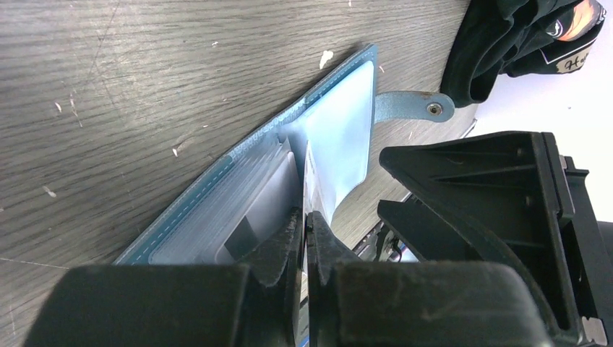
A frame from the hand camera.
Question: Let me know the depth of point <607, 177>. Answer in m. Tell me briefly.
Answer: Depth: 0.529 m.

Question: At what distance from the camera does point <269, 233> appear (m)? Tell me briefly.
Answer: Depth: 0.134 m.

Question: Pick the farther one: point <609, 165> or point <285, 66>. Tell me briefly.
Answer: Point <609, 165> is further away.

